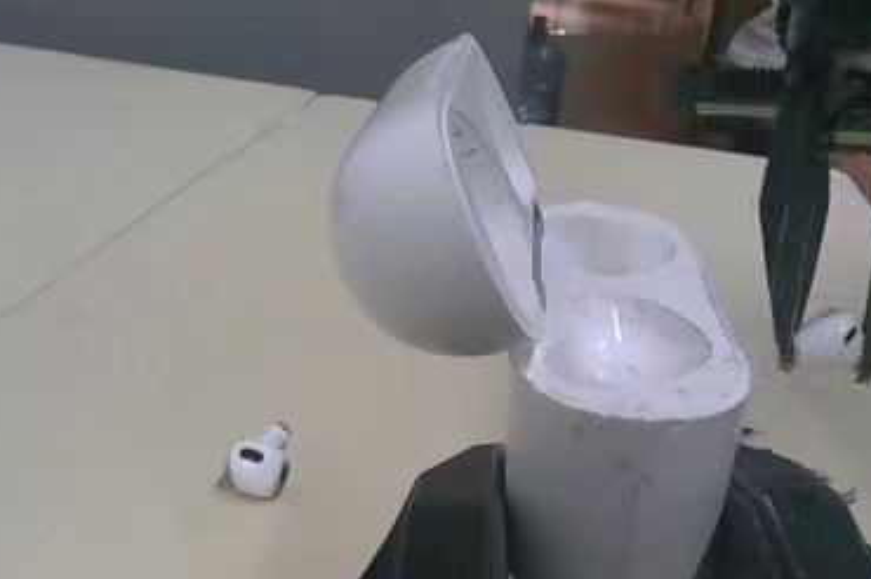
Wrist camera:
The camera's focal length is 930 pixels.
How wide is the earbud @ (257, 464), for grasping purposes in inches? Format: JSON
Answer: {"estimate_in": 0.6}
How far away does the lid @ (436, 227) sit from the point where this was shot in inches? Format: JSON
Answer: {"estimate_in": 2.8}
